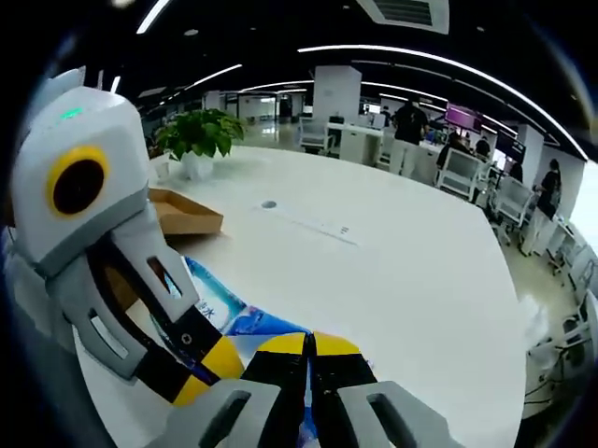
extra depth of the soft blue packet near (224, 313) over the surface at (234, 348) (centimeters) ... 13
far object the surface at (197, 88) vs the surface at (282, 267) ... surface at (197, 88)
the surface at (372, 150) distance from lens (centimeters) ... 289
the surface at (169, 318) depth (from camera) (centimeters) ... 7
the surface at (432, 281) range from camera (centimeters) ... 32
